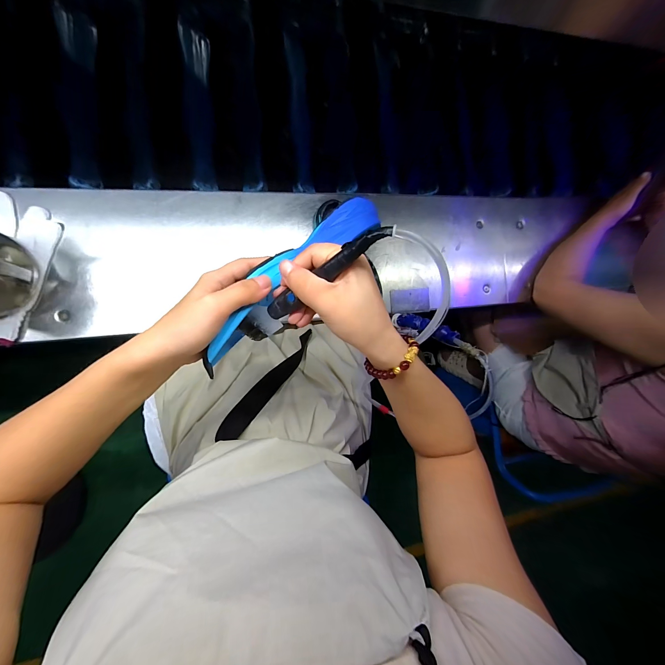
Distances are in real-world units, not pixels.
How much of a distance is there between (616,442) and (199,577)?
2.675ft

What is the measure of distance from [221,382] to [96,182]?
16.85 inches

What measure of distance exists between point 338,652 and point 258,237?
20.22 inches

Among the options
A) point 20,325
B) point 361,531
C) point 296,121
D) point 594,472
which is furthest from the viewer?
point 594,472

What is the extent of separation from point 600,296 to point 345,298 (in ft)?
2.032

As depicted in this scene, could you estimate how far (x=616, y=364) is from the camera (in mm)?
554

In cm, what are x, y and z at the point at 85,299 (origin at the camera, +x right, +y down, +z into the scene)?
(-40.0, -5.4, 45.9)

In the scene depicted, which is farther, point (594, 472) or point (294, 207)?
point (594, 472)

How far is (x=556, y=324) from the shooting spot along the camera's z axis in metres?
0.688

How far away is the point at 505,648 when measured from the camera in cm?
15.8

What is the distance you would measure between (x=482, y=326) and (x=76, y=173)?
3.248 ft

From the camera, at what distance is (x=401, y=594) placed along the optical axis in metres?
0.179

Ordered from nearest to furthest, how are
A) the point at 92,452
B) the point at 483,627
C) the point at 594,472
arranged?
1. the point at 483,627
2. the point at 92,452
3. the point at 594,472

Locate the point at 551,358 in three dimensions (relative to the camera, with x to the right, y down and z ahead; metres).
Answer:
(0.544, 0.064, 0.707)

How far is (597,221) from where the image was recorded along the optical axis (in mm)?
638

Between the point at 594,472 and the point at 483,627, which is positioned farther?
the point at 594,472

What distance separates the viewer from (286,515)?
0.220m

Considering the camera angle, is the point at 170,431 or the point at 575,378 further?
the point at 575,378

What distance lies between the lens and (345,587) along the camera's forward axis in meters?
0.172

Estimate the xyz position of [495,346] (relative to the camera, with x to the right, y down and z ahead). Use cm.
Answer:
(46.3, 3.9, 80.7)

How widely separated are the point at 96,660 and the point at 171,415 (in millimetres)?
346

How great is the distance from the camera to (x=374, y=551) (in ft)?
0.670

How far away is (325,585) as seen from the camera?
0.172m
